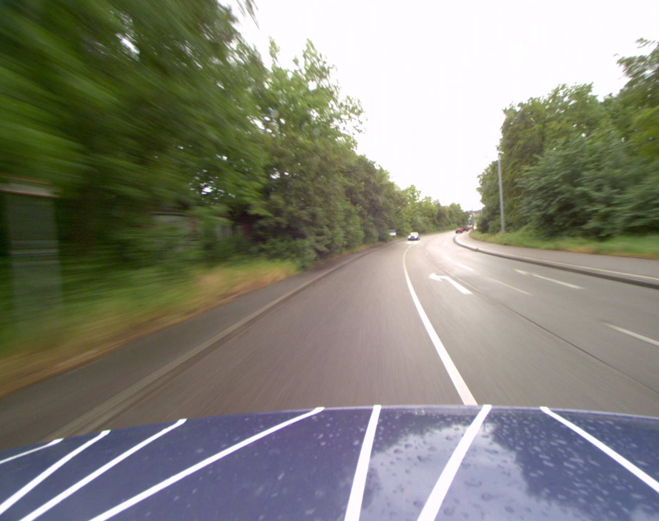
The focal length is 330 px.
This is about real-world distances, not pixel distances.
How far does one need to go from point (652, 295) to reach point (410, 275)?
7813 millimetres

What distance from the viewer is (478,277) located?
11817 millimetres

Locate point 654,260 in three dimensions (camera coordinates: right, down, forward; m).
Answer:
(11.87, 0.03, 10.23)

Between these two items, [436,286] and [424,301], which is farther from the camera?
[436,286]

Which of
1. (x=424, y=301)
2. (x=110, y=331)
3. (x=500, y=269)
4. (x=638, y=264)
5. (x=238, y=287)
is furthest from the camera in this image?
(x=500, y=269)

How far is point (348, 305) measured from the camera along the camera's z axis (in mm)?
8298

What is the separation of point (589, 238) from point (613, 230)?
148 inches

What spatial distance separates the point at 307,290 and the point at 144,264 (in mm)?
4521

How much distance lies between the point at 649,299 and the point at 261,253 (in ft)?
50.3

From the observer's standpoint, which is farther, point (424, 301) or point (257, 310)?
point (424, 301)

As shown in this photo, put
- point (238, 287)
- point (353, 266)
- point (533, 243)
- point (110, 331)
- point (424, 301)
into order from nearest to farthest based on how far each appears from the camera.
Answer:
point (110, 331)
point (424, 301)
point (238, 287)
point (353, 266)
point (533, 243)

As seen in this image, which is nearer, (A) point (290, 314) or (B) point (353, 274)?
(A) point (290, 314)

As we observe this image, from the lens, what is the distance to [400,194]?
4162 cm

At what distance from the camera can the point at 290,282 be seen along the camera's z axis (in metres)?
12.0

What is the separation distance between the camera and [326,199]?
1676 cm

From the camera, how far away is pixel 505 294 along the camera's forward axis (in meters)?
8.45

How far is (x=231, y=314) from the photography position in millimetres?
7427

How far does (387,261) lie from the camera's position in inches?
803

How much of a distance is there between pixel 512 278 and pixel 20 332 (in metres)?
12.2

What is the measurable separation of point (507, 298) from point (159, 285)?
27.1 ft

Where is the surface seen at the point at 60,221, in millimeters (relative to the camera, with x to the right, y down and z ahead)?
(-4972, -768, 6983)

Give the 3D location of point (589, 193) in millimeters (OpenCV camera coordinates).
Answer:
(15476, -3916, 17032)

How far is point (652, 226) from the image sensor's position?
13.9 metres
